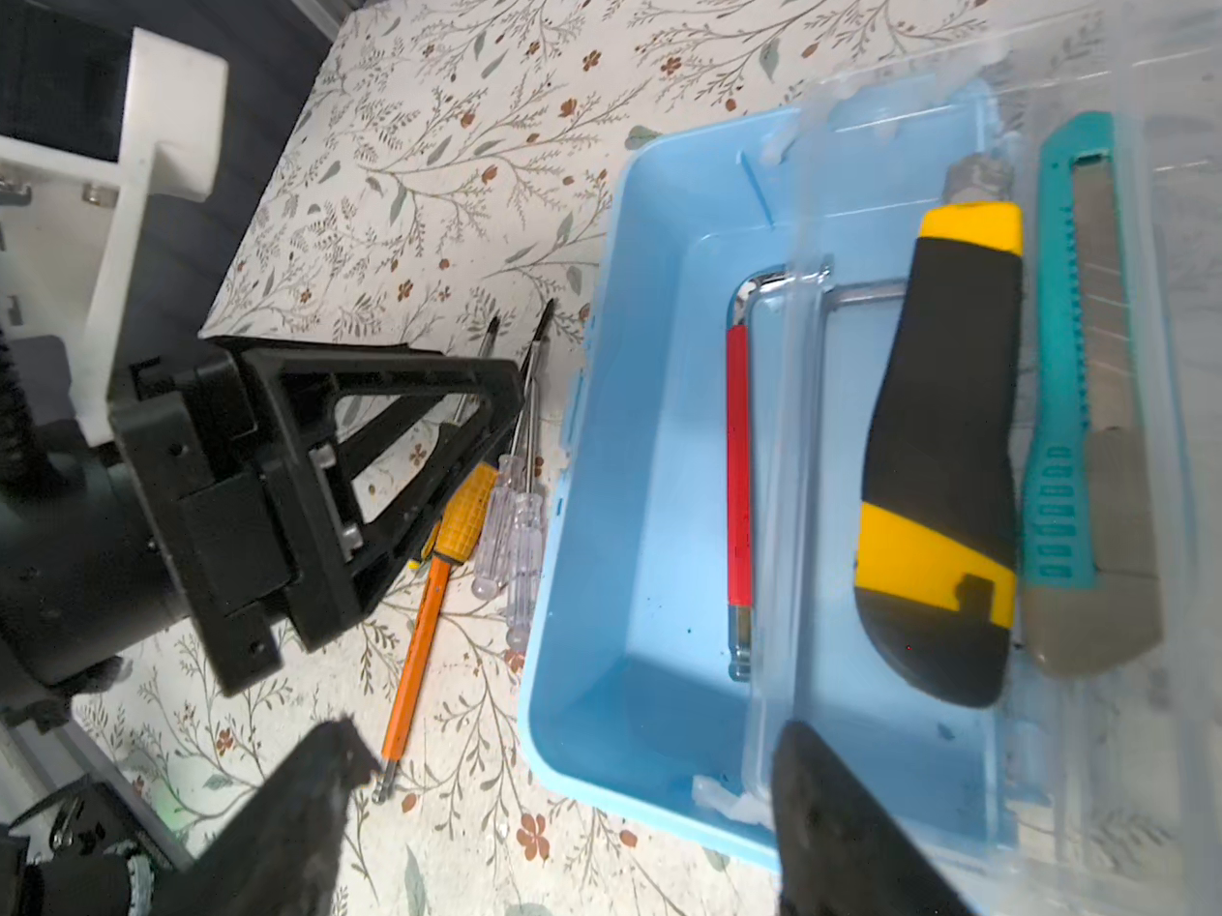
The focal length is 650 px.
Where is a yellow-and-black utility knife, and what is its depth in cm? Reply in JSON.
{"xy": [944, 444], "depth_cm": 18.5}
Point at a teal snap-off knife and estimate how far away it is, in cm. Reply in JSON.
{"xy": [1085, 384], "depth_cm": 17.8}
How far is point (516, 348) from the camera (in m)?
0.419
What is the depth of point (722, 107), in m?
0.400
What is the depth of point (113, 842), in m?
0.434
